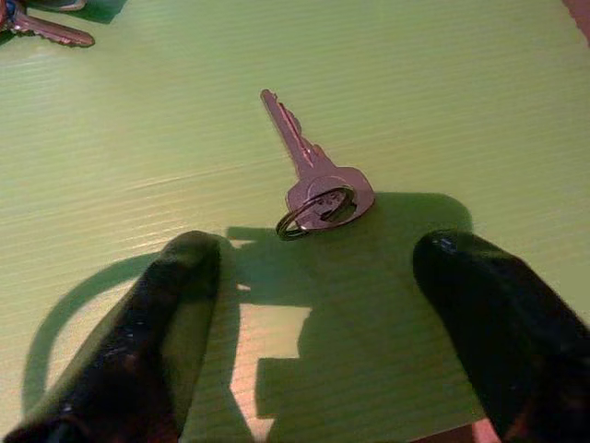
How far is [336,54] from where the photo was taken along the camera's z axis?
0.14 m

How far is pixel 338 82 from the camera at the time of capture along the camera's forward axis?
13.1cm

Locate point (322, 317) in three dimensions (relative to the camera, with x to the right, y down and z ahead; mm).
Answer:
(8, 27, 103)

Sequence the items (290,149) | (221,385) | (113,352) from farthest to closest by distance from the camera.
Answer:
(290,149), (221,385), (113,352)

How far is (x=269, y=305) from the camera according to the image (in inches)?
4.09

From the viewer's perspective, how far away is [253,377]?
0.10m

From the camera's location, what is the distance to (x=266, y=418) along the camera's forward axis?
3.69 inches

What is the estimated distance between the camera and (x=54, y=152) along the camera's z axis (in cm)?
11.9

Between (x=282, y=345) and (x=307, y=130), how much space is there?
0.07m

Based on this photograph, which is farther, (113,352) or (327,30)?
(327,30)

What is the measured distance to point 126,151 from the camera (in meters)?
0.12

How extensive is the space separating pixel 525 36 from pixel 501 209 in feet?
0.24

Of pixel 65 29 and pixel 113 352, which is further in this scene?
pixel 65 29

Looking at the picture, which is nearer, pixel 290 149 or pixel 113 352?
pixel 113 352

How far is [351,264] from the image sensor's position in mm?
108

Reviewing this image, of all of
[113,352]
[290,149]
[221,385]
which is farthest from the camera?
[290,149]

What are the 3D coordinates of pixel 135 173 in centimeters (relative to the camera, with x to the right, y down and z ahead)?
(-5.0, -1.4, 11.8)

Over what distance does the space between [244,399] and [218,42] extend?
11.7 centimetres

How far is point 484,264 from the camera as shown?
75 millimetres

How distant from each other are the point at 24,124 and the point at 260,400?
11.4 centimetres

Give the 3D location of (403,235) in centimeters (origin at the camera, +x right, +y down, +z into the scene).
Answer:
(3.3, 0.5, 11.2)

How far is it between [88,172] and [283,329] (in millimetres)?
78

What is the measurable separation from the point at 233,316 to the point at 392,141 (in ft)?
0.25
